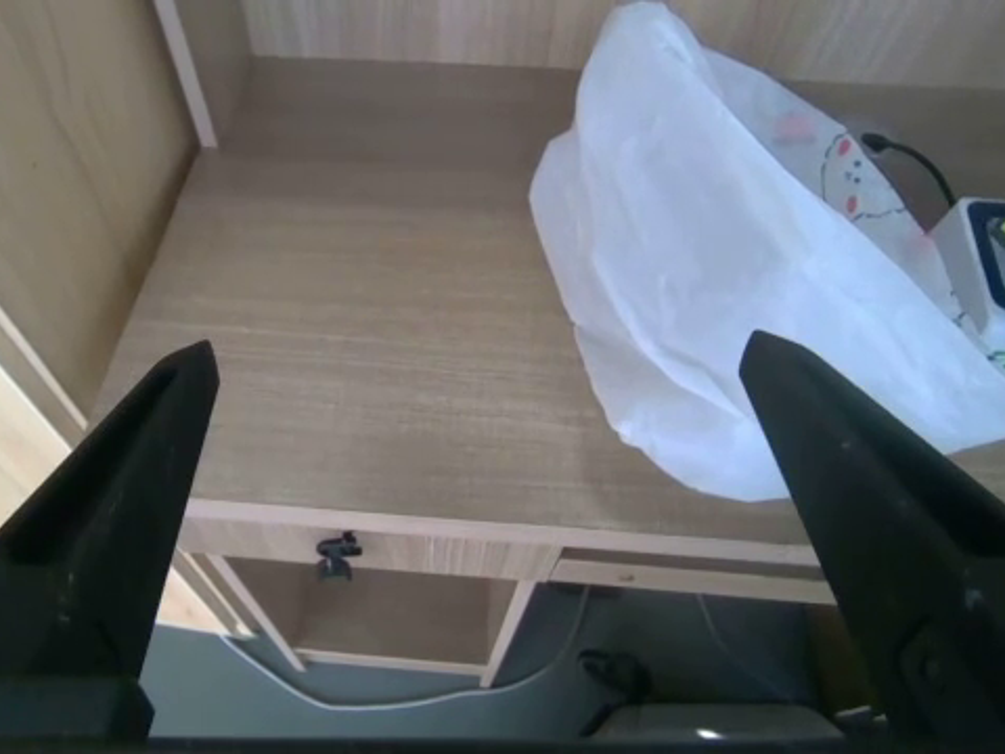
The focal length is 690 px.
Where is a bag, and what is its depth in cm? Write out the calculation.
Position in the image: (748, 250)
Edges: (609, 426), (838, 211)
Apparent size = √((838 - 609)² + (426 - 211)²) = 314 px
Real size ≈ 14.9 cm
Distance from the camera = focal length · real size / apparent size = 690 · 14.9 / 314 = 32.7 cm
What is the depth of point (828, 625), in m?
0.95
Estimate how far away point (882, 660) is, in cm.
8.9
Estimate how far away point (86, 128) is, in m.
0.43
